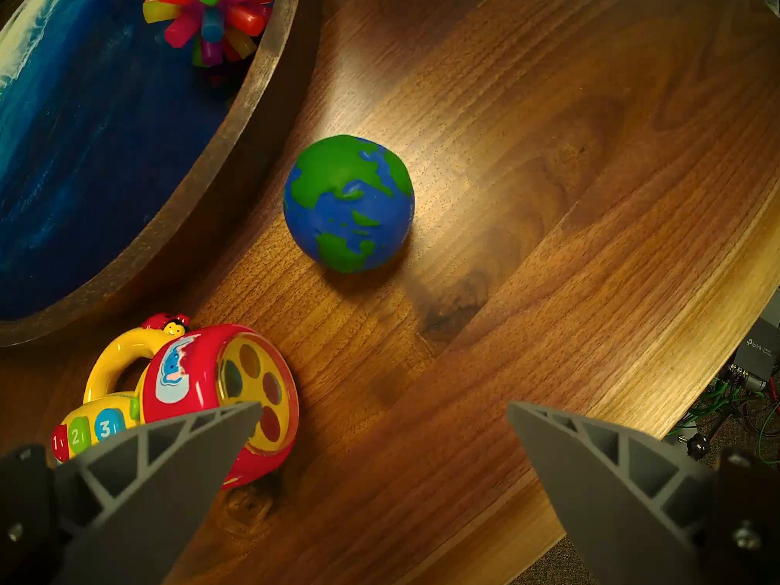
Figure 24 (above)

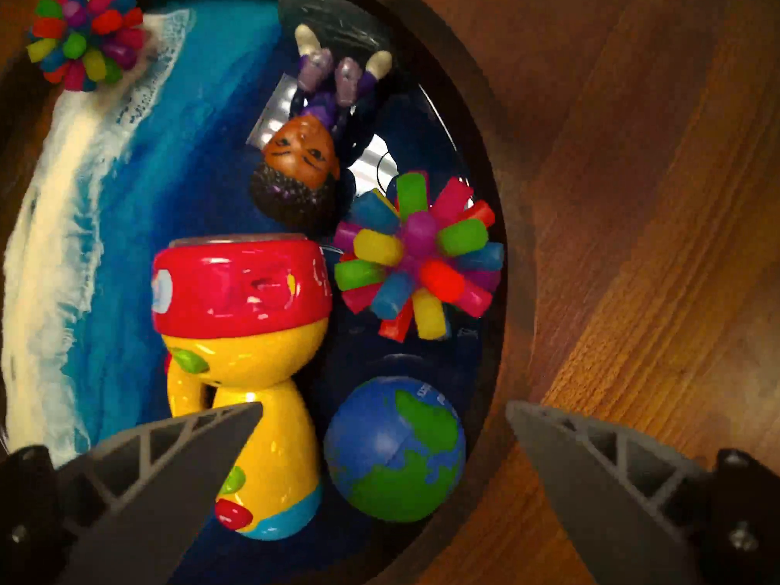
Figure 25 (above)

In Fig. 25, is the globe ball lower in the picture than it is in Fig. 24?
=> yes
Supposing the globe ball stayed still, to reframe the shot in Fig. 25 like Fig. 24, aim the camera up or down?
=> down
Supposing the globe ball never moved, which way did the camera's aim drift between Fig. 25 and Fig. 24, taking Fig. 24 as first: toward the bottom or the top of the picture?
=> the top
